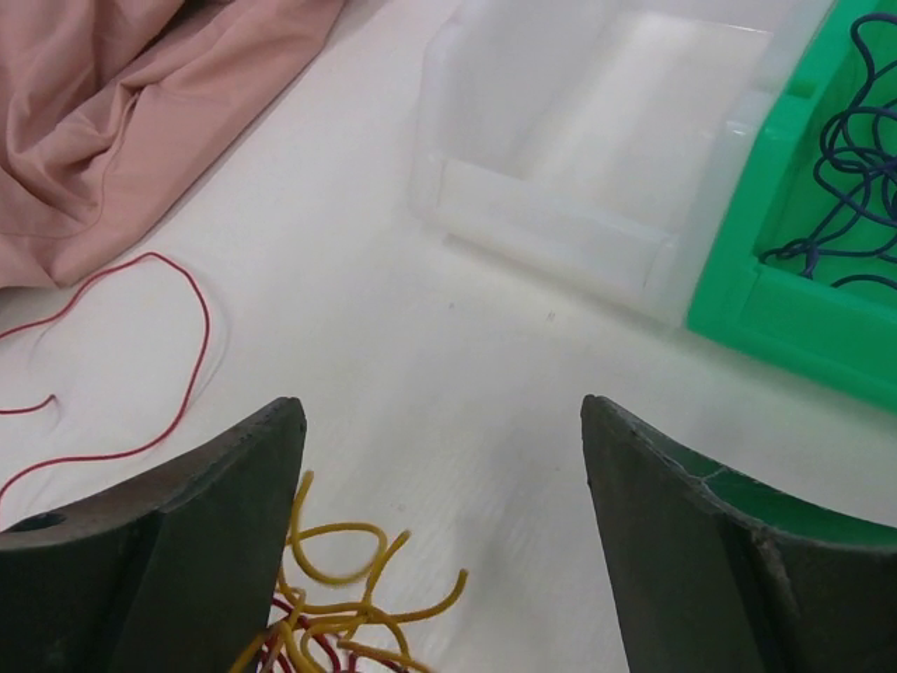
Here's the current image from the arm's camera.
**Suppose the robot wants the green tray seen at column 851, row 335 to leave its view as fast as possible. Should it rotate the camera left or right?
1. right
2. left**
2

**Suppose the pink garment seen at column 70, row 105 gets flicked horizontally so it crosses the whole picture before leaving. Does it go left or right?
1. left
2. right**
2

